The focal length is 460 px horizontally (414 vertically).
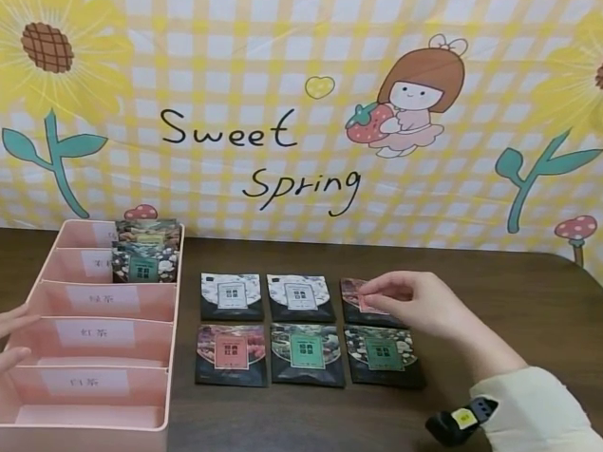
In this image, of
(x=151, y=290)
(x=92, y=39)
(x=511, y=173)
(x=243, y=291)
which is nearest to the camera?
(x=92, y=39)

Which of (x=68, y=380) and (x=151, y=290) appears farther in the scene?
(x=151, y=290)

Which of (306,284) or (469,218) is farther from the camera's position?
(469,218)

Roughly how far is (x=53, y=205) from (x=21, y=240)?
10.0 centimetres

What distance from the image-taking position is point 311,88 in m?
0.520

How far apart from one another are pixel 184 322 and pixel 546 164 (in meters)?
0.521

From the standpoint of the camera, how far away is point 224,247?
0.704 meters

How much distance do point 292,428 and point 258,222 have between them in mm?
317

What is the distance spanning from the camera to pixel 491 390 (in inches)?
16.08

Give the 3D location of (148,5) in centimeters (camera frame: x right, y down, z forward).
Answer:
(-14.3, -23.0, 42.5)

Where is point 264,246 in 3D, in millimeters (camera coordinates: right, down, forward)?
(-57, 35, 722)

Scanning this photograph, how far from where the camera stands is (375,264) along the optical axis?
0.729 metres

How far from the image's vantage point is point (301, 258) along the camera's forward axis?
2.310 ft

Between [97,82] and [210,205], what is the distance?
0.230 metres

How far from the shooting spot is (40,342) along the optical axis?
17.54 inches

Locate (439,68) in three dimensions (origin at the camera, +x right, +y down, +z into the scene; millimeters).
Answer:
(143, -186, 545)

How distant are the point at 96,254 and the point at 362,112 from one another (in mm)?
368

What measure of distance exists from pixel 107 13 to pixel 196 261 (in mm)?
361

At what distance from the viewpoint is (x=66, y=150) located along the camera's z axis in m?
0.550

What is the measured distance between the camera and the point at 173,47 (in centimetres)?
45.7

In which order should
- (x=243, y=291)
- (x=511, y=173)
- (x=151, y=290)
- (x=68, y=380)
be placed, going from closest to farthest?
(x=68, y=380) → (x=151, y=290) → (x=243, y=291) → (x=511, y=173)

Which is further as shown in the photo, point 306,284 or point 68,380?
point 306,284

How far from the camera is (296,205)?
2.140ft
